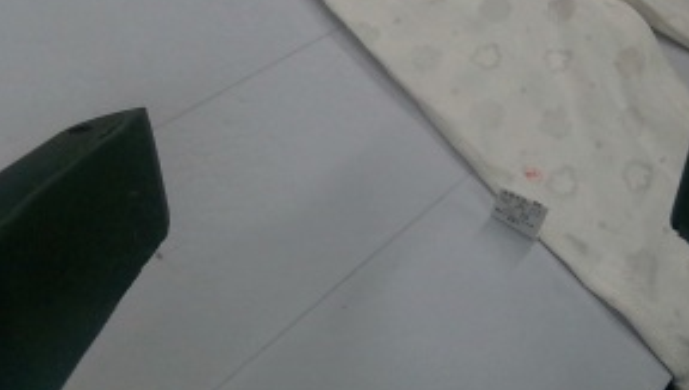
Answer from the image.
Input: Distance of the surface at [654, 108] from the lens?
a: 23 cm b: 74 cm c: 42 cm d: 131 cm
Output: a: 23 cm
Input: Depth estimate for the surface at [372, 206], please.
a: 20 cm b: 13 cm
Output: a: 20 cm
Input: What's the distance between the surface at [393, 168] and the surface at [654, 108]?
a: 23 cm b: 13 cm
Output: b: 13 cm
Input: Seen from the camera, which is farther off, the surface at [393, 168] or the surface at [99, 355]?
a: the surface at [99, 355] b: the surface at [393, 168]
Output: b: the surface at [393, 168]
Input: what depth is the surface at [513, 321] at
a: 38 cm b: 9 cm c: 19 cm
Output: c: 19 cm
Input: Depth of the surface at [261, 309] from the viewer?
a: 10 cm b: 18 cm
Output: b: 18 cm
Input: i need the depth for the surface at [171, 147]
a: 47 cm b: 31 cm c: 20 cm
Output: c: 20 cm
